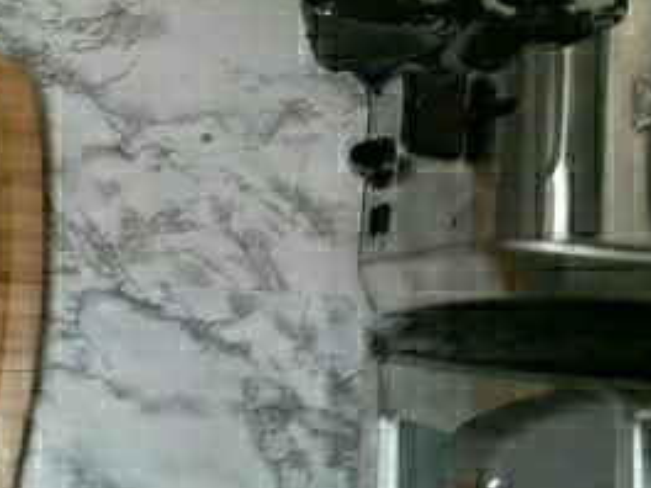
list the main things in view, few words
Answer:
wooden board edge, marbled surface, black and metallic parts
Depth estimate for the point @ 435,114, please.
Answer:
About 31.6 cm from the camera.
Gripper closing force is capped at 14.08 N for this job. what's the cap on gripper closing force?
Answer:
The gripper closing force is capped at 14.08 N.
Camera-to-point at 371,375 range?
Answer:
Depth: 40.0 cm.
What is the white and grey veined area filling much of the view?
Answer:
It's a marble-patterned surface, like a countertop.
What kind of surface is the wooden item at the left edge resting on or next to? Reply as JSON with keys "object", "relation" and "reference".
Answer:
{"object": "wooden item", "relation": "next to", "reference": "marble-patterned surface"}
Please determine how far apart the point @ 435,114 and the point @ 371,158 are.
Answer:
I'd say 9.1 cm.
